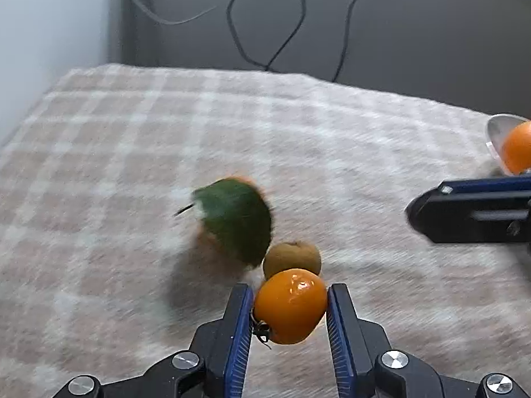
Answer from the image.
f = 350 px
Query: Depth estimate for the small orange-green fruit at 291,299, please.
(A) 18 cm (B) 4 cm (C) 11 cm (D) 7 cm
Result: C
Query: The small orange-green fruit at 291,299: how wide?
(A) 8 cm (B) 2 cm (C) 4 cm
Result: B
